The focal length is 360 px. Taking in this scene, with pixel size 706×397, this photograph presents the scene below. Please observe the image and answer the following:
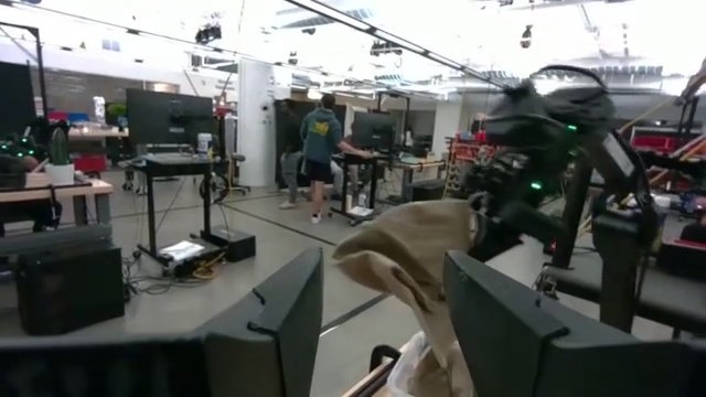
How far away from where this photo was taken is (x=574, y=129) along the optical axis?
426mm

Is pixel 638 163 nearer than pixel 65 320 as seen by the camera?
Yes

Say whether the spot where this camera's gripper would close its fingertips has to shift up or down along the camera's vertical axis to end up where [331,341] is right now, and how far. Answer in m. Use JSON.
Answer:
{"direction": "down", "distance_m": 0.921}

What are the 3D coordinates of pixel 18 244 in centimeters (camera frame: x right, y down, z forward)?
(-214.5, 26.9, 224.3)

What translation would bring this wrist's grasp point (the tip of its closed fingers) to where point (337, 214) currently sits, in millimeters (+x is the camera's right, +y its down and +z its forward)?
(-290, 165, 5125)

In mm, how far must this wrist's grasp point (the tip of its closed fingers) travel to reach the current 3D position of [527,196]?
381

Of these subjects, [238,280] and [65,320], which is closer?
[65,320]

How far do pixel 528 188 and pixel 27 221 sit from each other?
3180 millimetres

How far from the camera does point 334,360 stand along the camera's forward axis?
2246 mm

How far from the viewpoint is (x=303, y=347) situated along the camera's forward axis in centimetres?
8.0

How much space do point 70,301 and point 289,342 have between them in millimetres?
2938

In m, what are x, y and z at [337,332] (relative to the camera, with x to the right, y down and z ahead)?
(-0.134, 0.914, 2.495)

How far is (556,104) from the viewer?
424 millimetres

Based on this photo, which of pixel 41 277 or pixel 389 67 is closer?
pixel 41 277

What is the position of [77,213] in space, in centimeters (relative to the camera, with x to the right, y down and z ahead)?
(-202.3, 8.4, 256.7)

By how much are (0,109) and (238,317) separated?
3.470m

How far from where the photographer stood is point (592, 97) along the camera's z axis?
1.391ft

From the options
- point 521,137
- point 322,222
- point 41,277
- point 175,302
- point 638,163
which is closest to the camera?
point 521,137

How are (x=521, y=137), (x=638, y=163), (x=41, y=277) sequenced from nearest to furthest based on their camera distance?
(x=521, y=137) → (x=638, y=163) → (x=41, y=277)

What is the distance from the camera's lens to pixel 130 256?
3339 millimetres

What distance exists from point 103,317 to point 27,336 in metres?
0.384

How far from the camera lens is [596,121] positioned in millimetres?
429

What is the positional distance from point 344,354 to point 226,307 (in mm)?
1020

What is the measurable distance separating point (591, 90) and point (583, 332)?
1.554 feet

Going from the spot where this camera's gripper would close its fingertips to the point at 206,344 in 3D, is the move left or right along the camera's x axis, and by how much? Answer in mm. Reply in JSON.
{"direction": "left", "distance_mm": 26}

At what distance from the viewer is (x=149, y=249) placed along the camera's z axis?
3450 millimetres

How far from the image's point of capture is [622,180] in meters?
0.530
